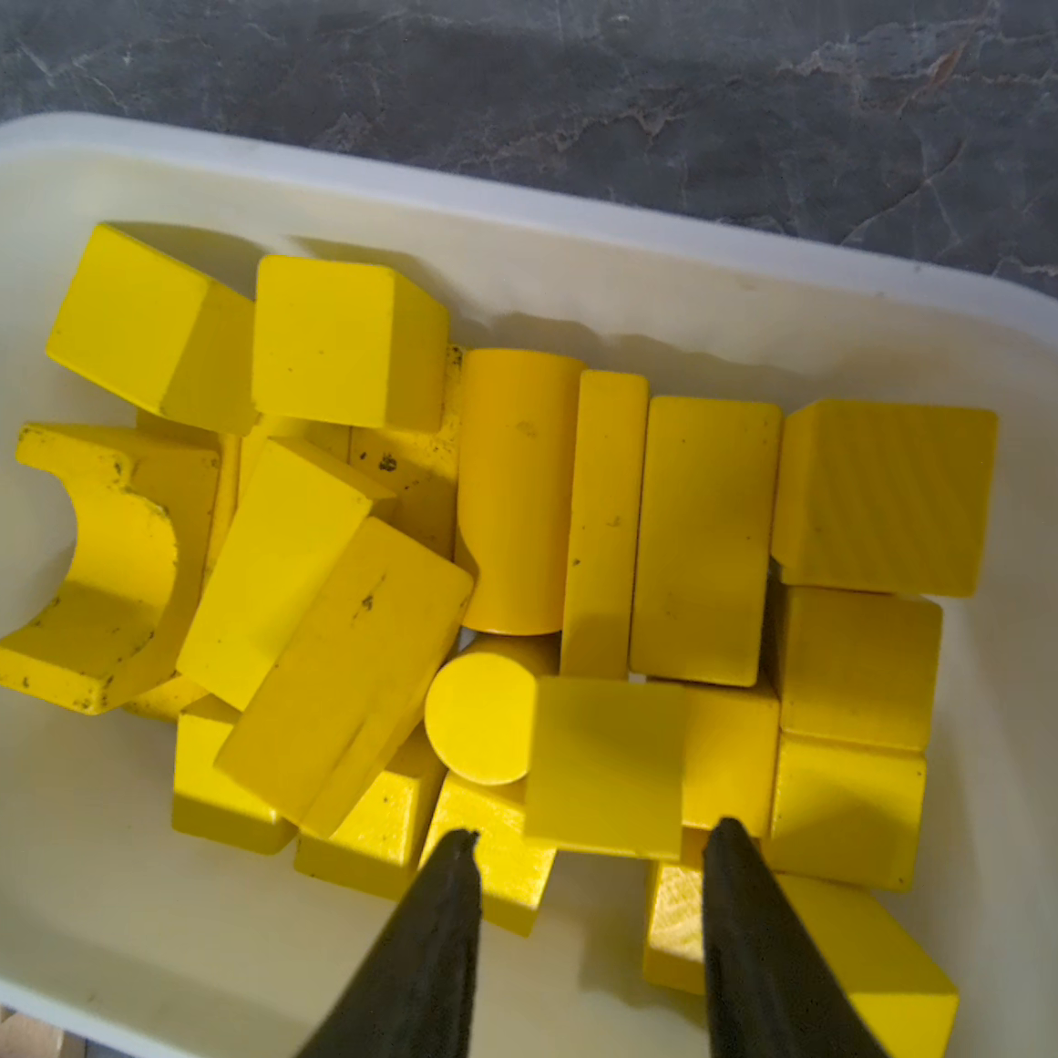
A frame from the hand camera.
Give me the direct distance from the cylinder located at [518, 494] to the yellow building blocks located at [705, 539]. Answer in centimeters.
4.3
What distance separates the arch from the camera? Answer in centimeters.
15.3
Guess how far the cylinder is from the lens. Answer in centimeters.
14.2
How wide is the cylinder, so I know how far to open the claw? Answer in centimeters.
2.7
